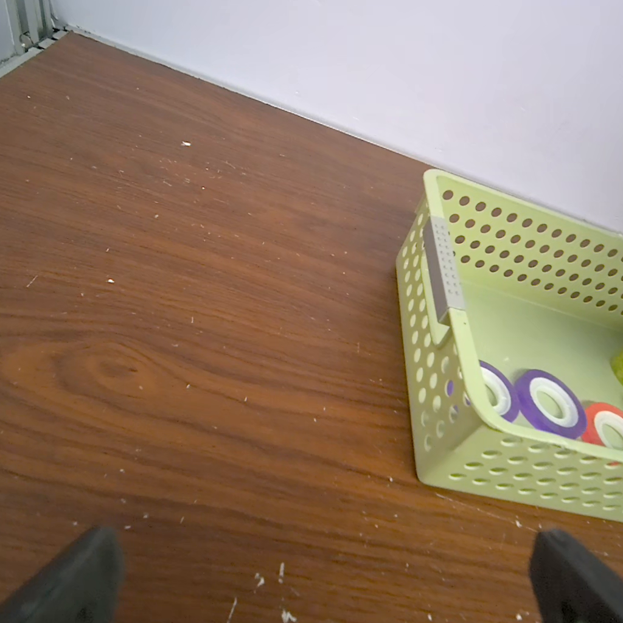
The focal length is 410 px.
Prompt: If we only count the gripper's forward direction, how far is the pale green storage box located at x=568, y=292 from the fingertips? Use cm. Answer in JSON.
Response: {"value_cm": 29.1}

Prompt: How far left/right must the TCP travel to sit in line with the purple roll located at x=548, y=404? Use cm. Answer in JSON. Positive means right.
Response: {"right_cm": 16.6}

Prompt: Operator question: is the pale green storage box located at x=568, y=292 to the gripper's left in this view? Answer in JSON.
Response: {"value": false}

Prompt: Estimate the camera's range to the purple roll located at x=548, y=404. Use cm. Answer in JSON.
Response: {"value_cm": 30.7}

